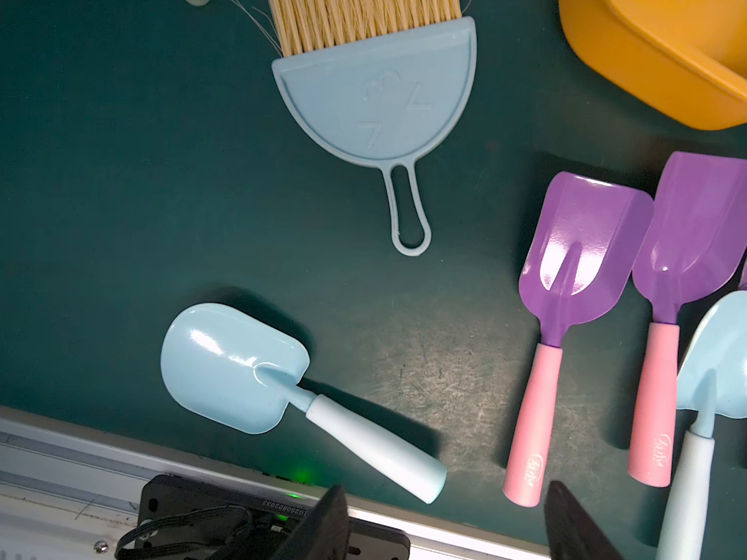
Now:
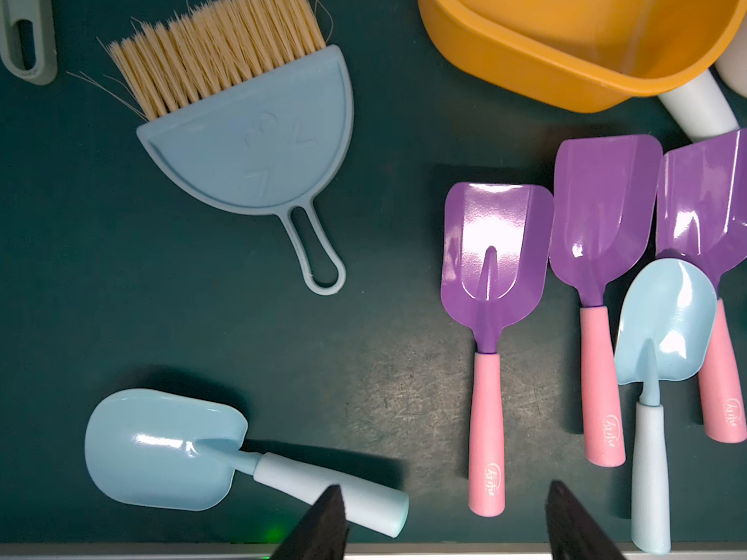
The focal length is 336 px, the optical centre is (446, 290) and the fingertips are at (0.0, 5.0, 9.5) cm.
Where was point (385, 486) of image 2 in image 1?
[426, 453]
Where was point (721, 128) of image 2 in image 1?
out of view
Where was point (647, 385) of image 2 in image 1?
[702, 415]
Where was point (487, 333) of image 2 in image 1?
[554, 327]
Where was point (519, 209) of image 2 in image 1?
[615, 211]
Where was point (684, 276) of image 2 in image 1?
out of view
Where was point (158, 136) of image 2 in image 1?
[289, 72]
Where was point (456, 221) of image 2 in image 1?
[550, 209]
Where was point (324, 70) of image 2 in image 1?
[455, 40]
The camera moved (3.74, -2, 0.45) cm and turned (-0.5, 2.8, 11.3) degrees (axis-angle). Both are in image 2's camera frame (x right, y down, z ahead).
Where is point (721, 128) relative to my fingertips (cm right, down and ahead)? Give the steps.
Same point in image 1: out of view, so can't triangulate
Estimated depth ≈ 20.5 cm
Right of the camera ≈ 16.9 cm
Down from the camera ≈ -9.4 cm
From the fingertips = (right, down, depth) − fingertips = (16.9, -9.4, 20.5) − (0.0, 5.0, 9.5) = (16.9, -14.4, 11.0) cm
Would closing now pinch that exact spot? no
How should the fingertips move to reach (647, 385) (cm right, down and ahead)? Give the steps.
Same point in image 1: (702, 415)
Lens distortion: small
With the camera's turn undone = (702, 415) rotated by (0.5, -2.8, -11.3) degrees = (695, 358)
Disparity in x = 695 − 647 = 48 px
Pixels from centre = 695 − 446 = 249 px
Depth = (focal length × move right − pixels from centre × move ahead) / disparity = (336 × 3.74 − 249 × 0.45) / 48 = (1256.64 − 112.05) / 48 = 1144.59 / 48 = 23.8 cm
Right of the camera ≈ 14.3 cm
Down from the camera ≈ 6.2 cm
From the fingertips = (right, down, depth) − fingertips = (14.3, 6.2, 23.8) − (0.0, 5.0, 9.5) = (14.3, 1.2, 14.3) cm
Would closing now pinch that exact spot? no
